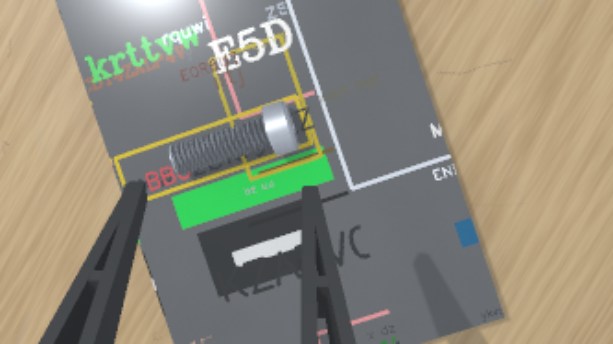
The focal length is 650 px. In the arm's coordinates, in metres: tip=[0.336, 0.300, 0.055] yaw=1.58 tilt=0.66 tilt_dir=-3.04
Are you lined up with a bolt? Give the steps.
Bolt: pixel (238, 140)
Where the gripper would land if lowered vertically: (267, 166)
Offset right in the image ≈ -0.009 m
Offset up in the image ≈ 0.009 m
Image right, in the arm's axes = (cos(yaw), sin(yaw)) = (cos(1.58), sin(1.58)) = (-0.009, 1.000)
Image up, in the arm's axes = (-sin(yaw), cos(yaw)) = (-1.000, -0.009)
Move = offset right × image right + offset up × image up = -0.009 × (-0.009, 1.000) + 0.009 × (-1.000, -0.009) = (-0.009, -0.009) m
Goal = tip + move = (0.336, 0.300) + (-0.009, -0.009) = (0.327, 0.291) m
Length of the move = √((-0.009)² + (-0.009)²) = 0.013 m
Lined up (within 0.02 m)? 0.013 < 0.02, so yes
